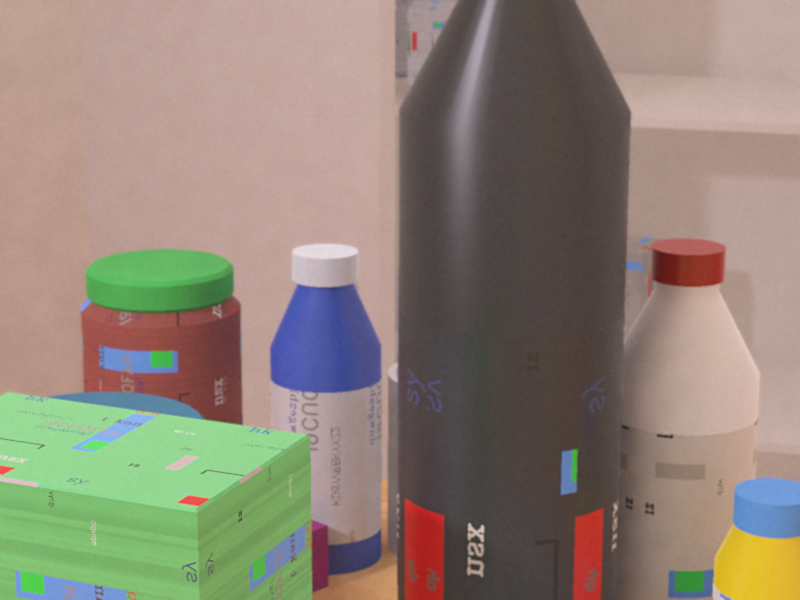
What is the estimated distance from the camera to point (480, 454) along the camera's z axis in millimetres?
731

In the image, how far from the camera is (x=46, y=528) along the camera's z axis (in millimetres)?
505

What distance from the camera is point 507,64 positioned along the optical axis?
70.4 centimetres

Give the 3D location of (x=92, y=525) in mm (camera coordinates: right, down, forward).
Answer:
(-79, 58, 499)

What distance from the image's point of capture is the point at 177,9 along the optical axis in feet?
5.134

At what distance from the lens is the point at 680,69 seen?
184.4 cm

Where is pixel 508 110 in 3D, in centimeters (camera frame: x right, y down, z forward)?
(3.9, -6.8, 70.0)

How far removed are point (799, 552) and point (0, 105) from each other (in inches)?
102.97

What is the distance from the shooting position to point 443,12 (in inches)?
65.92

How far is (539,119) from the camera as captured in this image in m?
0.700

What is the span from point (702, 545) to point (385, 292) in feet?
2.084

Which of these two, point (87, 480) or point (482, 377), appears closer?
point (87, 480)

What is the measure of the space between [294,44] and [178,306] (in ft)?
1.931

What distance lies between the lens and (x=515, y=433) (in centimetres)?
72.7

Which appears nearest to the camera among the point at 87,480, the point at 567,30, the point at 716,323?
the point at 87,480

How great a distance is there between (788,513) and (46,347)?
8.853 ft

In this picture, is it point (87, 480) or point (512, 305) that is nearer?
point (87, 480)

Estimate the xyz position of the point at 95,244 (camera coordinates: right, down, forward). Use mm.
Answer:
(-271, -49, 1742)

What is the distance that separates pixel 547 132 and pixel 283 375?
0.232 meters

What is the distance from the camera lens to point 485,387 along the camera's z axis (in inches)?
28.51

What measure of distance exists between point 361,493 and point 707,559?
179 mm

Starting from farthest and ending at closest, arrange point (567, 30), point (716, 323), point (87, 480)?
point (716, 323), point (567, 30), point (87, 480)
